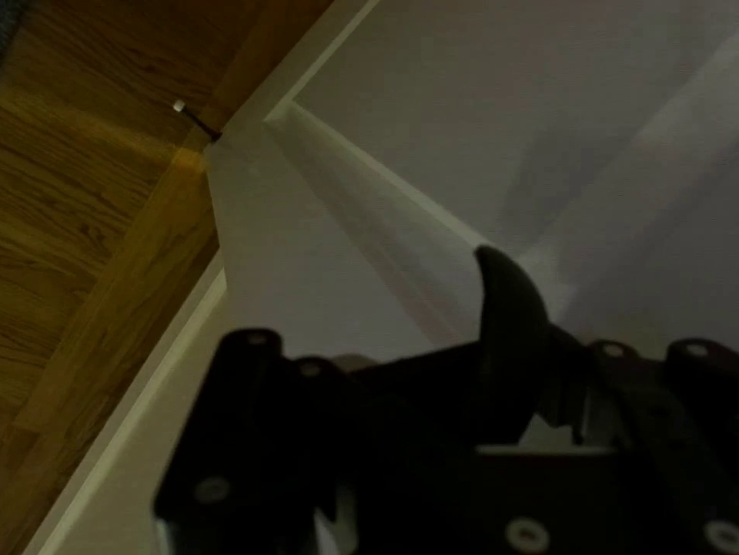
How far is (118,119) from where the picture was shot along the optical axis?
896mm

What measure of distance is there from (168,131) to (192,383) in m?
0.408

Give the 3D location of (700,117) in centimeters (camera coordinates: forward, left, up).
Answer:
(20.1, -12.0, 5.8)

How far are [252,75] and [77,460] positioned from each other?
0.796 meters

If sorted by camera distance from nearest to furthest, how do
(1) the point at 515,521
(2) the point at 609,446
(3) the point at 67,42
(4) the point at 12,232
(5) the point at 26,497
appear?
1. (1) the point at 515,521
2. (2) the point at 609,446
3. (3) the point at 67,42
4. (4) the point at 12,232
5. (5) the point at 26,497

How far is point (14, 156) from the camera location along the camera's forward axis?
871 millimetres

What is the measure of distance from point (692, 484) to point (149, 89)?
0.959 metres

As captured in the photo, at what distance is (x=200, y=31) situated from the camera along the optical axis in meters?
0.882

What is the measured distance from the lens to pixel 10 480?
108.0 centimetres

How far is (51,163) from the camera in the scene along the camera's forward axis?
891mm

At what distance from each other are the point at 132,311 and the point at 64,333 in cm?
11.6

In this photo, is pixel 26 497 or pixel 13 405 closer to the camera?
pixel 13 405

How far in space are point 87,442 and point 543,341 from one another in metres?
1.163

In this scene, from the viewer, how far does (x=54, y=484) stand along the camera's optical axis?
1.111 metres

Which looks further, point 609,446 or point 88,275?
point 88,275

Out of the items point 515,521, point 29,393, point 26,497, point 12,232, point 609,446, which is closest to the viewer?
point 515,521

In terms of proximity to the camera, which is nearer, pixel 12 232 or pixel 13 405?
pixel 12 232

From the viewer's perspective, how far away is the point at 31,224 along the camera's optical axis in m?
0.916

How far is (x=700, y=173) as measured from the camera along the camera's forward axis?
0.189 meters

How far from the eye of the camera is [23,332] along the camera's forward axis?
0.979 metres

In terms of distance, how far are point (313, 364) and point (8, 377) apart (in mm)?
1085

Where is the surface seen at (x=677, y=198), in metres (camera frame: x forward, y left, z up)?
(0.192, -0.106, 0.027)

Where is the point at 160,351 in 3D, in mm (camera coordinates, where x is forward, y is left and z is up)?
(1022, 373, -131)
